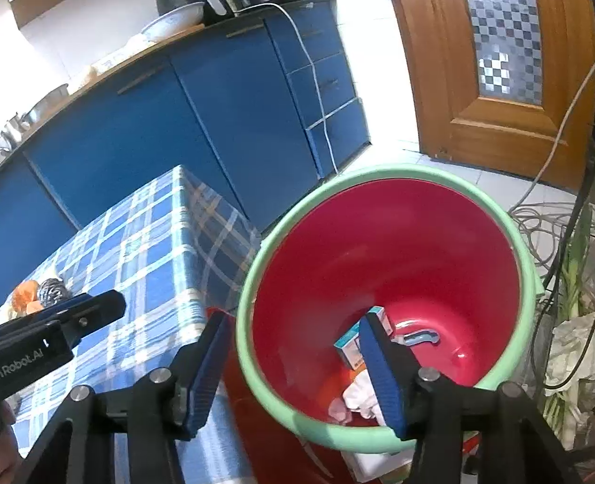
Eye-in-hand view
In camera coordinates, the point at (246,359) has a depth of 0.209 m.
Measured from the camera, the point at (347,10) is 0.930 m away.
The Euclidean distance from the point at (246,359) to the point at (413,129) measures 1.297 m.
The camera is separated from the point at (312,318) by 0.347 m.
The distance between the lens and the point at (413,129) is 1.199 m.
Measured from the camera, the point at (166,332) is 0.202 m away.
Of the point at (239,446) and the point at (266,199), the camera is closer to the point at (239,446).
